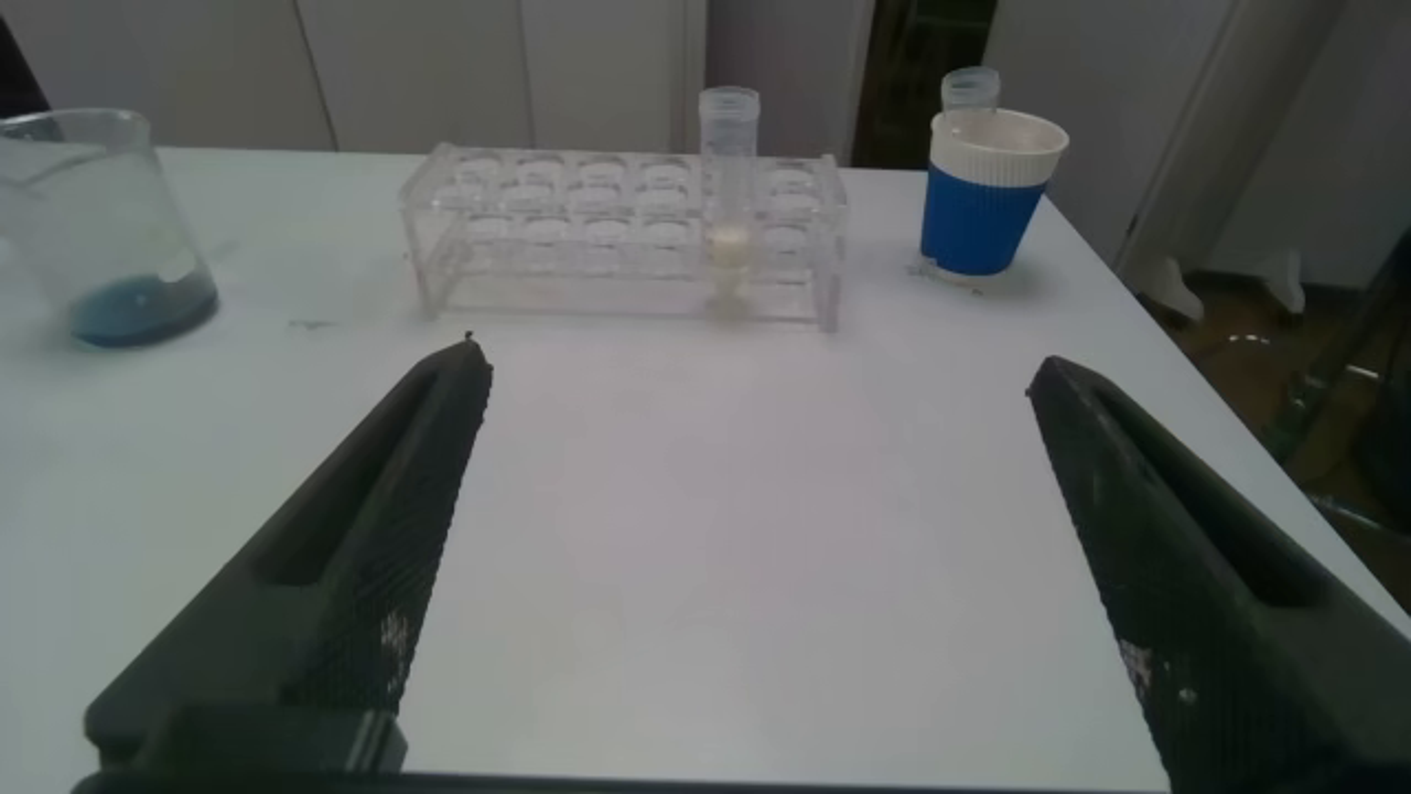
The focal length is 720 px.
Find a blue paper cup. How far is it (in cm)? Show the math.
Position in the image: (997, 146)
Endpoints: (986, 275), (1002, 111)
Apparent span = sqrt((1002 - 986)^2 + (275 - 111)^2) = 165 px
Real span: about 9.8 cm
Depth = focal length * real span / apparent span = 720 * 9.8 / 165 = 42.8 cm
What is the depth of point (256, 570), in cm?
7.7
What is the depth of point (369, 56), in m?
1.298
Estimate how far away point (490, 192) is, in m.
0.400
